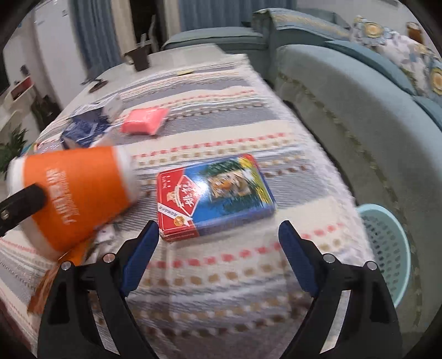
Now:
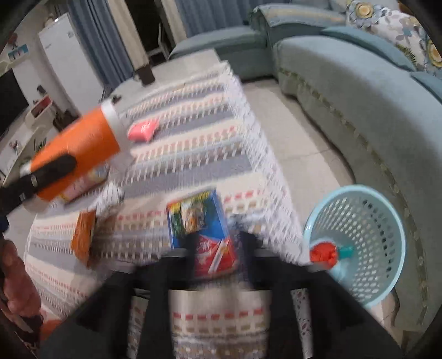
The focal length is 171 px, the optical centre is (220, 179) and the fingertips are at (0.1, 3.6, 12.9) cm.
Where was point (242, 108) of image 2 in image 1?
[283, 108]
